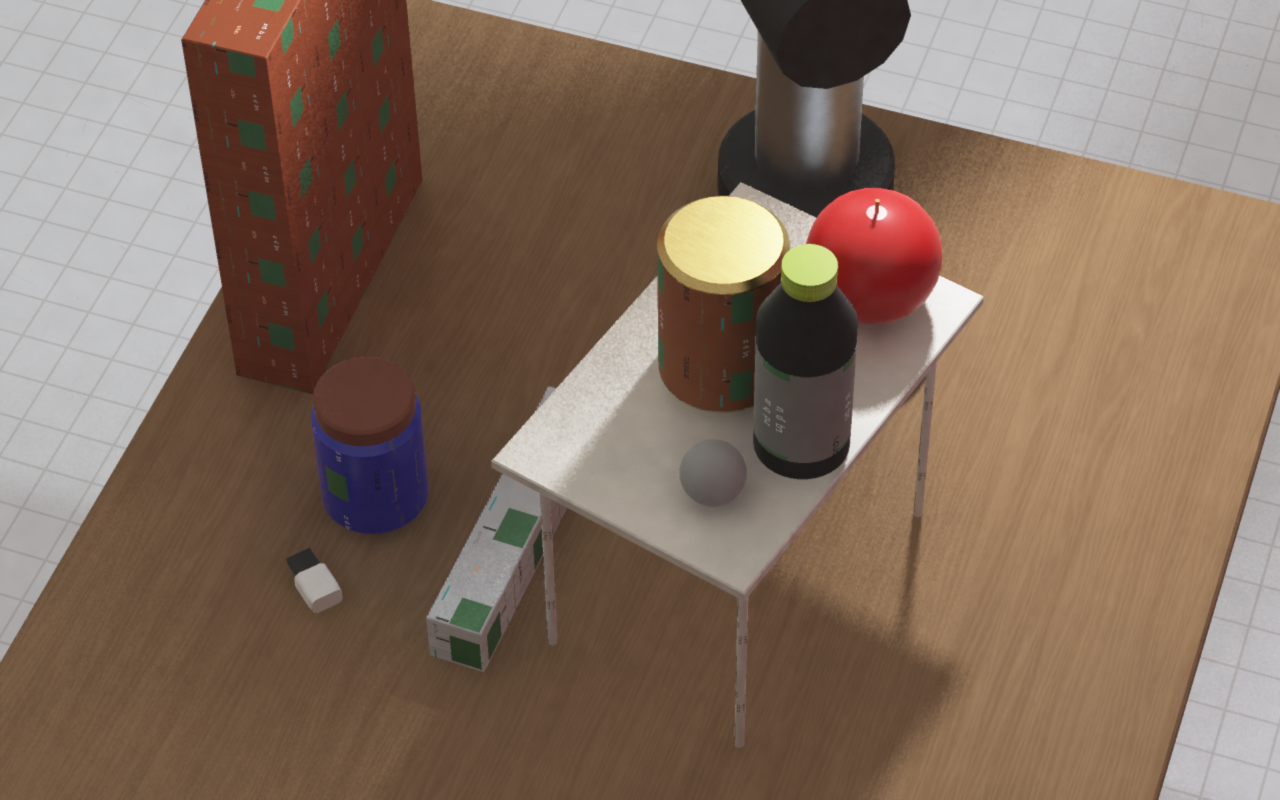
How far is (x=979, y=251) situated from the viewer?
2175 millimetres

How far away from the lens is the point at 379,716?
1934 mm

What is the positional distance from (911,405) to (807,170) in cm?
18.1

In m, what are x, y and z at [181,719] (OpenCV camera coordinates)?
(-0.279, 0.194, 1.934)

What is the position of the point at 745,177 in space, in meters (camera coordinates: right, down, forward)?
(0.072, -0.152, 2.174)

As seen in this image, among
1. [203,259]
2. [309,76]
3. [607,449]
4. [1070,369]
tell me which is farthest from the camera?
[203,259]

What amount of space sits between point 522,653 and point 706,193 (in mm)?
408

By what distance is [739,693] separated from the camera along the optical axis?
187.3cm

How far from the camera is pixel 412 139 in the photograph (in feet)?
7.144

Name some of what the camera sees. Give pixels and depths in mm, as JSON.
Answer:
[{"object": "box", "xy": [301, 166], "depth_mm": 1969}, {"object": "jar", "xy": [369, 445], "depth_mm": 1954}]

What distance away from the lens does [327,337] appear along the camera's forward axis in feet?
6.890

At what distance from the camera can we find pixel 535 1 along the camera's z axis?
347.2 cm

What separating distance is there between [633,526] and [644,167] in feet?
1.660

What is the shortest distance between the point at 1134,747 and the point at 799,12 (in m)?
0.502

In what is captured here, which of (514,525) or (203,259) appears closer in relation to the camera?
(514,525)

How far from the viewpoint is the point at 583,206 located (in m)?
2.206

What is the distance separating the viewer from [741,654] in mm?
1843

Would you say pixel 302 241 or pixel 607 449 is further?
pixel 302 241
